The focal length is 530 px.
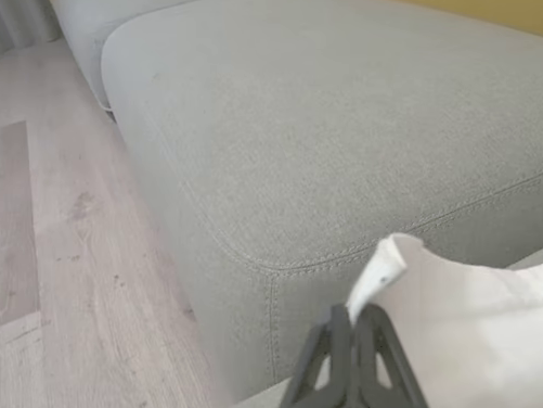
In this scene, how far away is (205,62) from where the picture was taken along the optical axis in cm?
83.4

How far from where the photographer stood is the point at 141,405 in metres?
0.769

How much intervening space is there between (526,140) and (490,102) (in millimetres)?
70

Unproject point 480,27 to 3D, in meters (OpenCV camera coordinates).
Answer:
(0.302, -0.255, 0.766)

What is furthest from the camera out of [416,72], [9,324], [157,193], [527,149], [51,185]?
[51,185]

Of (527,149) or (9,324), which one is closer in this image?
(527,149)

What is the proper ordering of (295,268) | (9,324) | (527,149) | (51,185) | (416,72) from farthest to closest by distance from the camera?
(51,185) → (9,324) → (416,72) → (527,149) → (295,268)

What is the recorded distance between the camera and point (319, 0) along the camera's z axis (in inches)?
41.94

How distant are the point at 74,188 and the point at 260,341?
116.4 cm

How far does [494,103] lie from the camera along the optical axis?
1.716ft

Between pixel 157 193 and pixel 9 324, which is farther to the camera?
pixel 9 324

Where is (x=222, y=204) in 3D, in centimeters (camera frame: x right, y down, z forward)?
(-4.3, 0.2, 50.5)

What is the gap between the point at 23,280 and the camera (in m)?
1.133

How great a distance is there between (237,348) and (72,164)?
1288mm

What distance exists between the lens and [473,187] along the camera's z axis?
1.455 ft

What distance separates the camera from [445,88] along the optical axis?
56.8 centimetres

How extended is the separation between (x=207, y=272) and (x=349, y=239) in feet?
0.469

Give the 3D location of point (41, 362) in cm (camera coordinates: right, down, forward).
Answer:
(-37.5, 26.2, 90.0)

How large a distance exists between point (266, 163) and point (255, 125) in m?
0.084

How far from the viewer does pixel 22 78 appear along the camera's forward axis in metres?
2.617

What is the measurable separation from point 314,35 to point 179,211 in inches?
15.99

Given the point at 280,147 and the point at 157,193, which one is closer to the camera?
the point at 280,147

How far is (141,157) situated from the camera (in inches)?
31.62
